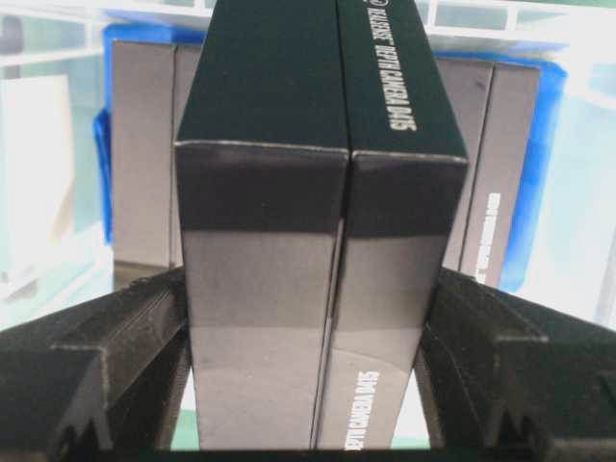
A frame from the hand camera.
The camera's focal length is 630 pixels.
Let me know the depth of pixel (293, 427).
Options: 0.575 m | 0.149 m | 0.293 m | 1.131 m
0.149 m
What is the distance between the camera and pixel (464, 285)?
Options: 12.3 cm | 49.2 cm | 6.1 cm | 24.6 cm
12.3 cm
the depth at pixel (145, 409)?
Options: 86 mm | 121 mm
121 mm
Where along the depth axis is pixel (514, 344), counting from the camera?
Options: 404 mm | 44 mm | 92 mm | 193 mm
92 mm
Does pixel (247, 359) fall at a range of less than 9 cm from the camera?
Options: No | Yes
No
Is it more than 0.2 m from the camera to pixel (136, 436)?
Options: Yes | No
No
